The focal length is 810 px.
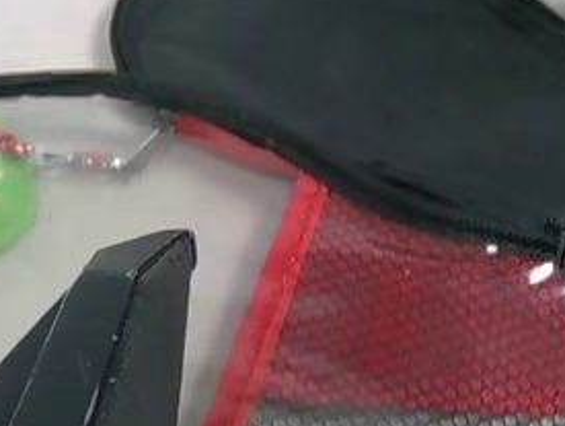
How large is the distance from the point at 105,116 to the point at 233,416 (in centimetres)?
13.9

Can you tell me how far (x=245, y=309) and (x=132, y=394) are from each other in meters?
0.166

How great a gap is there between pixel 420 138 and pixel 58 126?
0.130 m

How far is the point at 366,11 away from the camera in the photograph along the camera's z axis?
35.6 centimetres

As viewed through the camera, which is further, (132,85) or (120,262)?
(132,85)

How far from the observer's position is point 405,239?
0.245 m

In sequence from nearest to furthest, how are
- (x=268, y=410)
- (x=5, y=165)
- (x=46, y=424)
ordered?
(x=46, y=424), (x=268, y=410), (x=5, y=165)

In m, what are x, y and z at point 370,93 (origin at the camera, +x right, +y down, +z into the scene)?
(0.034, -0.046, 0.314)

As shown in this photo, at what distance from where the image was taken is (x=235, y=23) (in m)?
0.344

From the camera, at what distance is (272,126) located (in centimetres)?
27.2

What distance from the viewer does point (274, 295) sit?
22.7cm

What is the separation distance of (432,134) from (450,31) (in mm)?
72

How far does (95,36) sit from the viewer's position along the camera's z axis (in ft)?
1.115

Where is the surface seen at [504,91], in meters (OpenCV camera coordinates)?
(0.087, -0.048, 0.314)

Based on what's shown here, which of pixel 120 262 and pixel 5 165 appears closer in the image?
pixel 120 262

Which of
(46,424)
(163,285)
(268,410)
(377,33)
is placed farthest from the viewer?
(377,33)

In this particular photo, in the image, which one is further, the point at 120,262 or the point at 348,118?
the point at 348,118

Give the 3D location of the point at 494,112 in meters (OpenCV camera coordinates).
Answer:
(0.080, -0.038, 0.306)

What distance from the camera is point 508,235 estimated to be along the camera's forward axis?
9.75 inches

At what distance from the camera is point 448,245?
0.803 ft

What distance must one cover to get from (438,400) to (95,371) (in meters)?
0.160

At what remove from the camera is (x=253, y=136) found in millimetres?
268

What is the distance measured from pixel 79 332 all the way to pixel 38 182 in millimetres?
209
